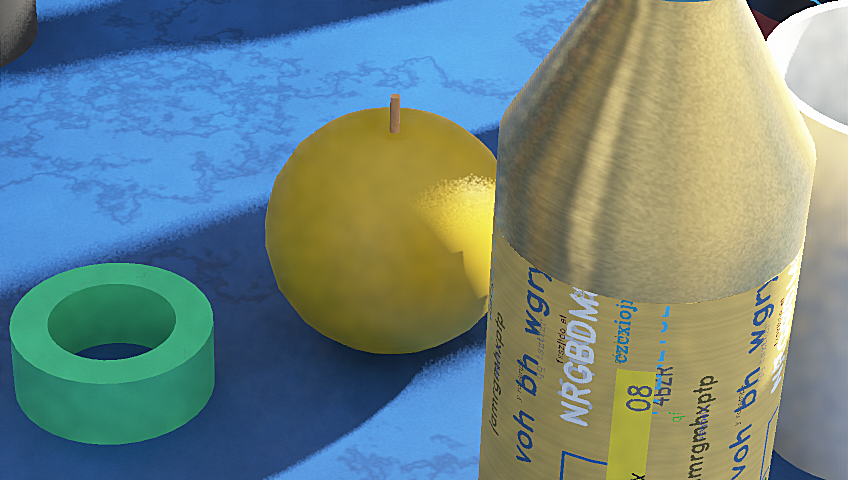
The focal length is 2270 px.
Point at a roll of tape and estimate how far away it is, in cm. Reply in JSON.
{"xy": [120, 386], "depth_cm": 54.9}
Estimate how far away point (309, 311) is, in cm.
57.1
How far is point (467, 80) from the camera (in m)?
0.708
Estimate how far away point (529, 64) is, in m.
0.717
